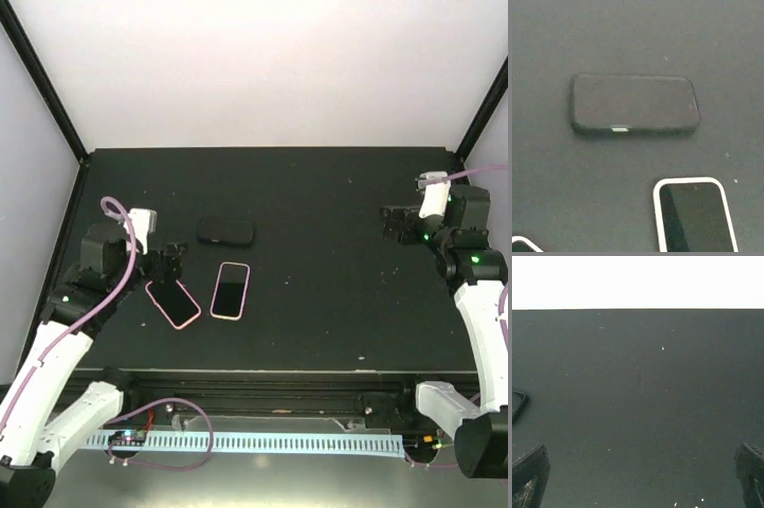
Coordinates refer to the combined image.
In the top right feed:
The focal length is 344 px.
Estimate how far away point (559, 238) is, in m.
0.32
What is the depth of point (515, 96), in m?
0.38
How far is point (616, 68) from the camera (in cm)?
43.3
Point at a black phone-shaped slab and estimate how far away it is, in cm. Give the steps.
Position in the image: (634, 104)
Edge pixels: (569, 104), (697, 104)
Apparent span = 697 - 569 = 128 px
Real span ≈ 15.1 cm
Depth = focal length × real span / apparent span = 344 × 15.1 / 128 = 40.6 cm
